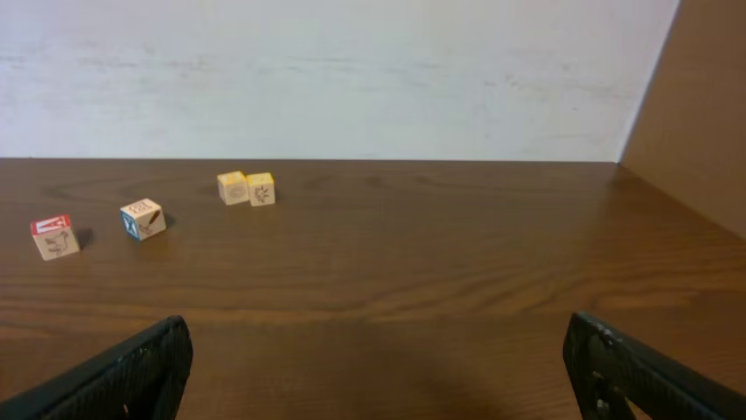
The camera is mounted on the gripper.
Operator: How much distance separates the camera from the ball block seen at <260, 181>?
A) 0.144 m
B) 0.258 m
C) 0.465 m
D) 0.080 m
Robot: C
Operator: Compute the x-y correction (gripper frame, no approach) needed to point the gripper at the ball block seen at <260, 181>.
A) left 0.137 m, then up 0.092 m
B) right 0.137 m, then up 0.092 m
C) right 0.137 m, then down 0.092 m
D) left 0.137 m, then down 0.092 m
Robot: D
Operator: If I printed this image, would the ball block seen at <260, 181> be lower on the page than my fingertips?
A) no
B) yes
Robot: A
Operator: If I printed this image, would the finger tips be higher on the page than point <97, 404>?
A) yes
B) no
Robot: A
